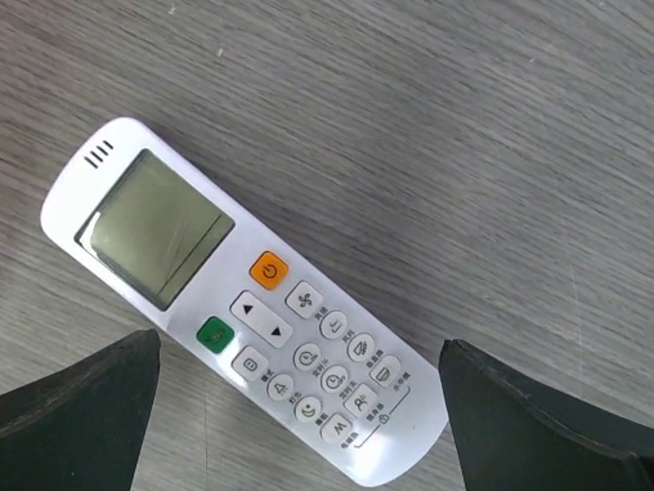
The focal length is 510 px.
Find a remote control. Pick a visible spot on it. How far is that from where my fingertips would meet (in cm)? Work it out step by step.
Where the fingertips would meet: at (297, 344), depth: about 14.9 cm
Remote control: at (140, 218), depth: about 15.3 cm
Forward = object depth - fingertip depth = 15.3 - 14.9 = 0.4 cm
Right of the fingertips: about -4.8 cm
Down from the fingertips: about -3.8 cm
Distance = sqrt(forward^2 + right^2 + down^2) = sqrt(0.4^2 + (-4.8)^2 + (-3.8)^2) = 6.1 cm
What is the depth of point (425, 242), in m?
0.177
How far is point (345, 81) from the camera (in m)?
0.170
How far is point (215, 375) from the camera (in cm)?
17.9
